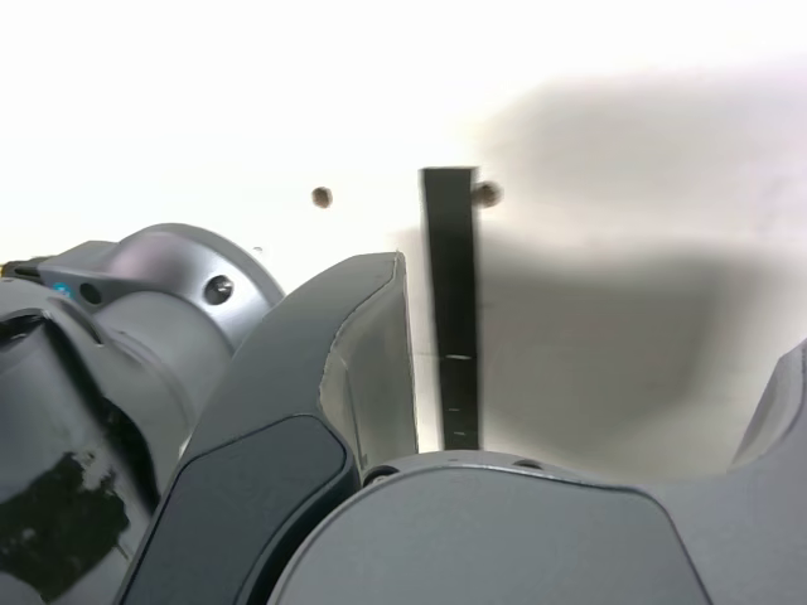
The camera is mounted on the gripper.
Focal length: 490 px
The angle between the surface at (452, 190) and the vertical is 90 deg.
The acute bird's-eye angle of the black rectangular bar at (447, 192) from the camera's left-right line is 85 deg.
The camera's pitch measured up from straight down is 34 deg.
